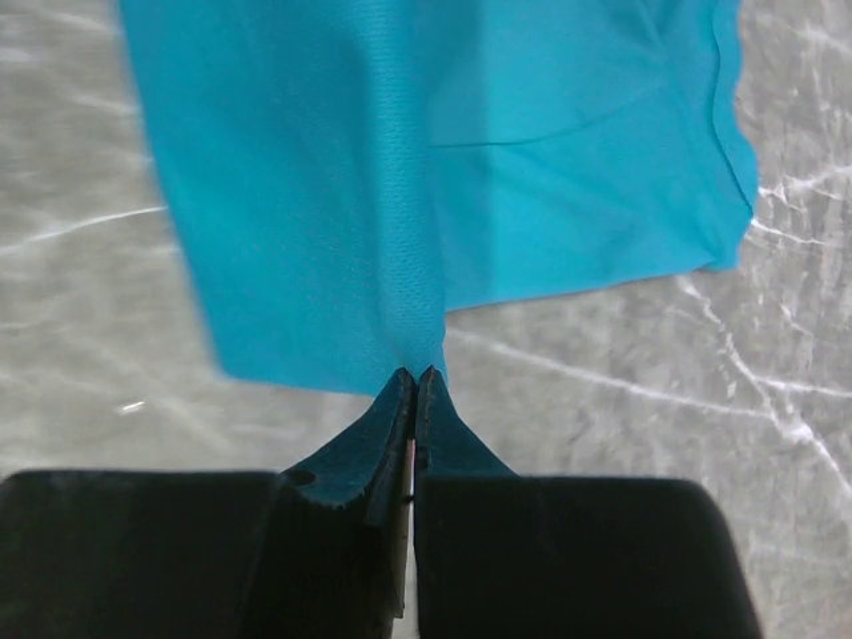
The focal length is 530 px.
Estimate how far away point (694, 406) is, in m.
0.287
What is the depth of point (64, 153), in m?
0.221
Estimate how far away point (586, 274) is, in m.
0.256
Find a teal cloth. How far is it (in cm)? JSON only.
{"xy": [341, 240], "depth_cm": 22.3}
